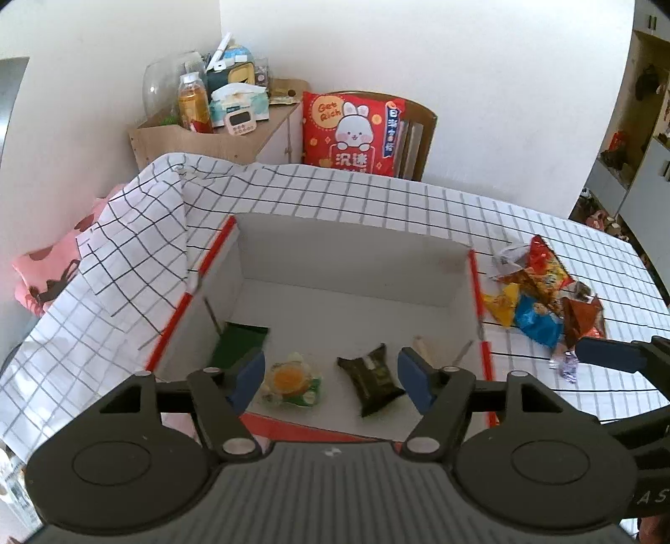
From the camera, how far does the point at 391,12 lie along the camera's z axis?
2.512ft

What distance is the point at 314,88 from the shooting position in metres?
1.02

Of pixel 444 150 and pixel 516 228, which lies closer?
pixel 516 228

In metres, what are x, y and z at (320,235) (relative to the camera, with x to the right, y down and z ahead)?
(-0.013, -0.049, 0.352)

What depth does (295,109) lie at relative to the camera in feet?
2.91

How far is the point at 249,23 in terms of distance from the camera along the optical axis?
32.93 inches

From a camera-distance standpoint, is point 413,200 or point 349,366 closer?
point 349,366

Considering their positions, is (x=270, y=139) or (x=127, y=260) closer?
(x=127, y=260)

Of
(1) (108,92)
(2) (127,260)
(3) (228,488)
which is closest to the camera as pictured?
(3) (228,488)

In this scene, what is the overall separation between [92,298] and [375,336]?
1.321 feet

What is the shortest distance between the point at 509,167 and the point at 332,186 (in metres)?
0.95

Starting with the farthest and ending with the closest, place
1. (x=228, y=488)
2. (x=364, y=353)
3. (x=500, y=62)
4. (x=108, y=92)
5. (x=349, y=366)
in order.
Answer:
(x=500, y=62), (x=108, y=92), (x=364, y=353), (x=349, y=366), (x=228, y=488)

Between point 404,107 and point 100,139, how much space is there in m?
0.95

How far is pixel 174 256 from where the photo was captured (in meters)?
0.44

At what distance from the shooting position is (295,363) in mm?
305

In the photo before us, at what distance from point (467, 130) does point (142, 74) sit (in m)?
1.12

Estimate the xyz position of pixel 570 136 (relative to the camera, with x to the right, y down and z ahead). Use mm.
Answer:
(996, -593, 918)

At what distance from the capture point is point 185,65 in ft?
1.93

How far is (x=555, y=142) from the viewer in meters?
0.96

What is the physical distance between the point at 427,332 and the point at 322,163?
2.762 ft

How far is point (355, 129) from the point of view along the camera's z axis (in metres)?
0.97

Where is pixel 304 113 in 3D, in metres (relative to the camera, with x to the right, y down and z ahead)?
(-0.092, -0.564, 0.965)

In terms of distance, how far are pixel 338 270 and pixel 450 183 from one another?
105.0 cm
